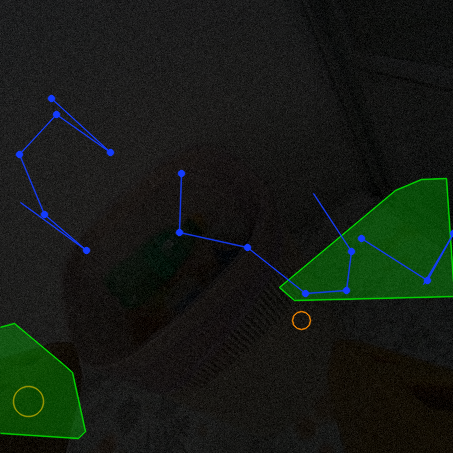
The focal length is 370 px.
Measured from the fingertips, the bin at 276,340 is 12 inches away.
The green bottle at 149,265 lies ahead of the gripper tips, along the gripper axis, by 13 inches.
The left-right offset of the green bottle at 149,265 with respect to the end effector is 3 inches left.
